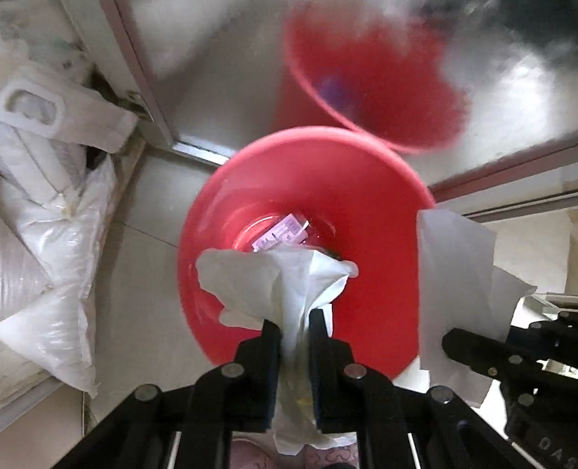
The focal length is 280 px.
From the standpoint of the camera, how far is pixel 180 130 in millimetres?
289

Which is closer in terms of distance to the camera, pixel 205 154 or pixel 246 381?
pixel 246 381

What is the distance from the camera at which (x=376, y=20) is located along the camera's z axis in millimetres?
99

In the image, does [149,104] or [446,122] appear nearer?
[446,122]

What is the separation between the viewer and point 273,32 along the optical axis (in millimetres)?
127

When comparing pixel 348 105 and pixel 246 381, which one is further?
pixel 348 105

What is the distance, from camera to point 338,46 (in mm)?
126

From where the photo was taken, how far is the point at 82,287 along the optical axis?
0.245m

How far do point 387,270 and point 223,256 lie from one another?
0.180 metres

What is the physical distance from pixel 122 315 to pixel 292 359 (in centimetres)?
33.2

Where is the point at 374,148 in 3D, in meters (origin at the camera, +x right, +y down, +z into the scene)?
(0.063, -0.064, 0.193)

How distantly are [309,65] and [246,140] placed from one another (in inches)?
5.64

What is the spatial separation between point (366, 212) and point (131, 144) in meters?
0.310

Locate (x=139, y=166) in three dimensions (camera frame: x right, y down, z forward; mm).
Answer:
(-206, -96, 338)

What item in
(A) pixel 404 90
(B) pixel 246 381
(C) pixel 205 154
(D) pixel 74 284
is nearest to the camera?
(B) pixel 246 381

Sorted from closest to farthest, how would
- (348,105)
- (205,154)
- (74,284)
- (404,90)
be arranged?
(404,90)
(348,105)
(74,284)
(205,154)

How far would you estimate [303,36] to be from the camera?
0.411 feet

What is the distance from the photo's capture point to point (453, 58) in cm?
10.2

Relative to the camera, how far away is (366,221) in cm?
27.2

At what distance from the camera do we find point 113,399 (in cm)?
30.7

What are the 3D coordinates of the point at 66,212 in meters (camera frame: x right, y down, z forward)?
(-0.223, -0.025, 0.213)

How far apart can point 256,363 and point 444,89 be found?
165 millimetres

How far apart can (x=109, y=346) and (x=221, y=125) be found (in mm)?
333
